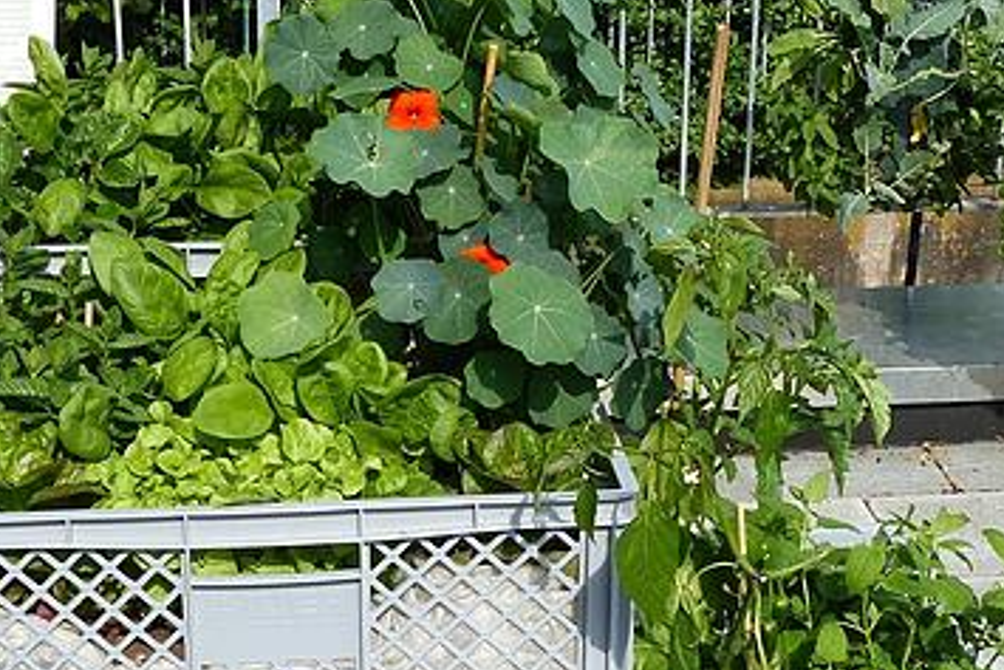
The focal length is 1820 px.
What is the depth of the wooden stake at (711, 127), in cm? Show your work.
Endpoints: (725, 22), (700, 206)
Real size: about 29.0 cm
Apparent size = sqrt((725 - 700)^2 + (206 - 22)^2) = 186 px
Distance = focal length * real size / apparent size = 1820 * 29.0 / 186 = 283.8 cm
